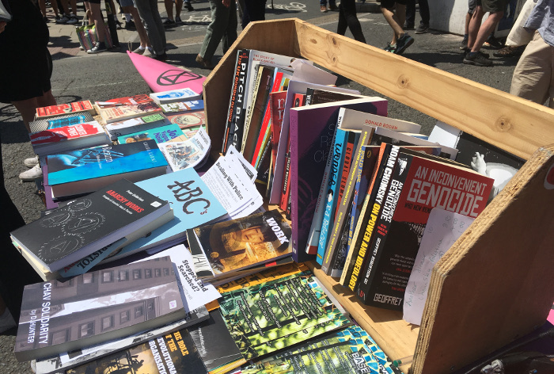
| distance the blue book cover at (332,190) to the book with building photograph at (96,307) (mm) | 363 |
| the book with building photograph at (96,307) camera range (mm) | 697 |
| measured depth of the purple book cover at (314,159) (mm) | 754 |
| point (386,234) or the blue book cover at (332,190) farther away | blue book cover at (332,190) |
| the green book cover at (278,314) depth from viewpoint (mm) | 713 |
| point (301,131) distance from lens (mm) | 731 |
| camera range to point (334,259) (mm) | 727 |
